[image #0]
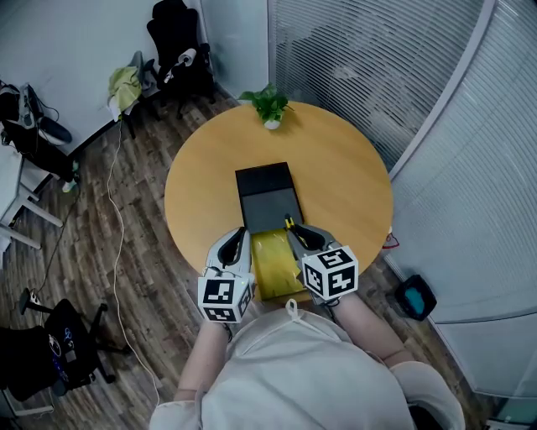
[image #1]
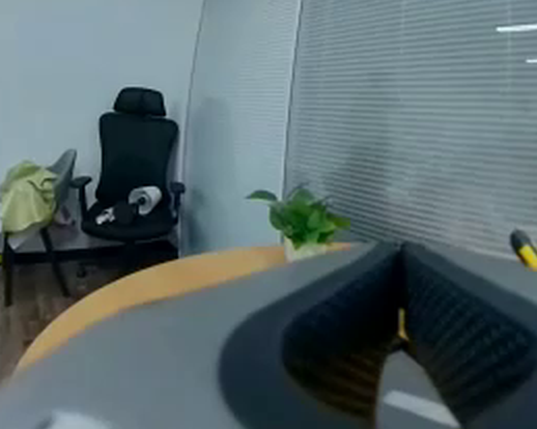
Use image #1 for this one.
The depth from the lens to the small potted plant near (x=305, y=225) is 30 in.
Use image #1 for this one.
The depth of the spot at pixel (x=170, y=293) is 28 in.
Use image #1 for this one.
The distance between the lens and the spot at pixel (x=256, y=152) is 62 in.
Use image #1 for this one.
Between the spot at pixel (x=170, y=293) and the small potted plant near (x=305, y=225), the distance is 13 in.
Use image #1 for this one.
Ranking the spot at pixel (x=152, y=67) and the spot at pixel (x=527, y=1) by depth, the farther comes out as the spot at pixel (x=152, y=67).
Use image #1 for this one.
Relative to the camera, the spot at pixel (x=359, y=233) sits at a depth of 45 in.
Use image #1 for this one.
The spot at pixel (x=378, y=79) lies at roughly 38 in from the camera.
